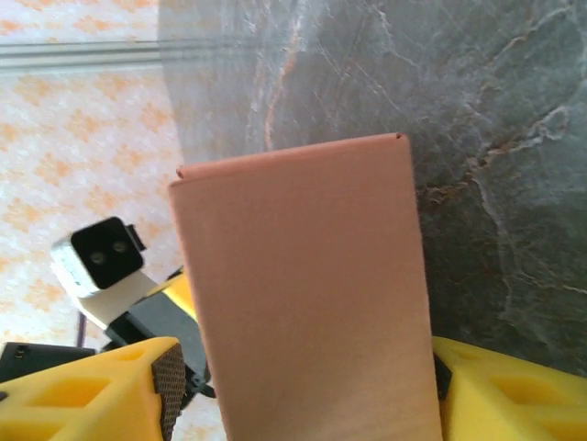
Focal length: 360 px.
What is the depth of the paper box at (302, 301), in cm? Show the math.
Real size: about 4.4 cm
Opposite edges: (198, 315), (426, 285)
Apparent size = sqrt((426 - 198)^2 + (315 - 285)^2) = 230 px
Depth = focal length * real size / apparent size = 360 * 4.4 / 230 = 6.9 cm
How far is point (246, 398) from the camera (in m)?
0.070
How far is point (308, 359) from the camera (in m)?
0.070
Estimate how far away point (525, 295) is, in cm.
9.0
